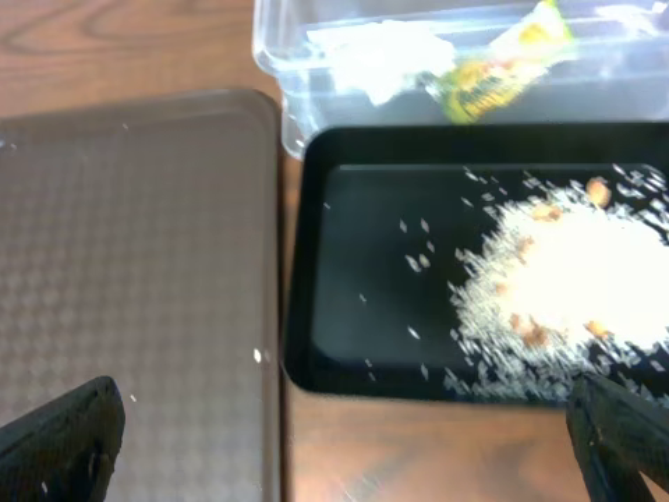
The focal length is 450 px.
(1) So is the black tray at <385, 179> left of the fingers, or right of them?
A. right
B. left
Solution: A. right
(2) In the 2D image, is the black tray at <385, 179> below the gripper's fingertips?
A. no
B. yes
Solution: A. no
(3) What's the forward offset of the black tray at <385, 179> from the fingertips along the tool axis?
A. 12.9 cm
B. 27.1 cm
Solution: B. 27.1 cm
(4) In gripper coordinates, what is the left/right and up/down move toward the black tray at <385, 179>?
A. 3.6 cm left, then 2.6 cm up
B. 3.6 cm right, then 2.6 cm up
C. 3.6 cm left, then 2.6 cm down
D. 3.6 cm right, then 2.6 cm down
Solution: D. 3.6 cm right, then 2.6 cm down
